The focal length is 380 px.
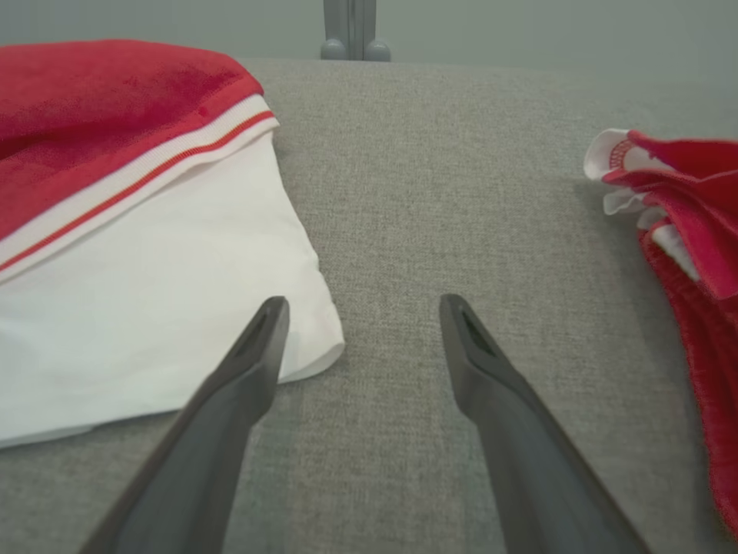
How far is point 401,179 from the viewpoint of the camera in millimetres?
175

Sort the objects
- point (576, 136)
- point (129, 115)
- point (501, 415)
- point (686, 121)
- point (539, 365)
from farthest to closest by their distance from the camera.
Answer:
point (686, 121) → point (576, 136) → point (129, 115) → point (539, 365) → point (501, 415)

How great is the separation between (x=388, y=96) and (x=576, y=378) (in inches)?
7.27

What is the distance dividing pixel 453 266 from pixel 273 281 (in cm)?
6.7

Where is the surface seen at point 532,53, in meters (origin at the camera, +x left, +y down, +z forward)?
(-0.245, -0.336, 0.573)

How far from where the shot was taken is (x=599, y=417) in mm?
115

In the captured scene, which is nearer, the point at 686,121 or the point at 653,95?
the point at 686,121

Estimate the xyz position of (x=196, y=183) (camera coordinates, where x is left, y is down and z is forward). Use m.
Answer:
(0.072, -0.039, 0.154)

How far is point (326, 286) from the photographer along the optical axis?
5.13 inches

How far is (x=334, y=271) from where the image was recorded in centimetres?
14.1

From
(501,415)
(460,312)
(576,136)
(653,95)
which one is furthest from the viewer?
(653,95)

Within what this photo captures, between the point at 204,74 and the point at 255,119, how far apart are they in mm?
27

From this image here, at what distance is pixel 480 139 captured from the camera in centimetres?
19.8

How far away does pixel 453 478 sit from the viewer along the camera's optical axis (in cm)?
10.3

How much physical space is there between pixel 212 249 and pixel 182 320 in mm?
29

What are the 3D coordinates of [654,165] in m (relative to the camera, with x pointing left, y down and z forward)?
(-0.102, -0.040, 0.138)

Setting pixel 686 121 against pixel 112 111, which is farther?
pixel 686 121

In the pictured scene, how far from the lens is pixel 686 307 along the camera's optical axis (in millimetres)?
129

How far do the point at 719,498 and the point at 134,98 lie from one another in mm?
228

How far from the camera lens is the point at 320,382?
0.116 meters

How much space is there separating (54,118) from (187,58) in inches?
2.25

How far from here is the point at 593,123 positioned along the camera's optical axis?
0.217 m

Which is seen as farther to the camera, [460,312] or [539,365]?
[539,365]
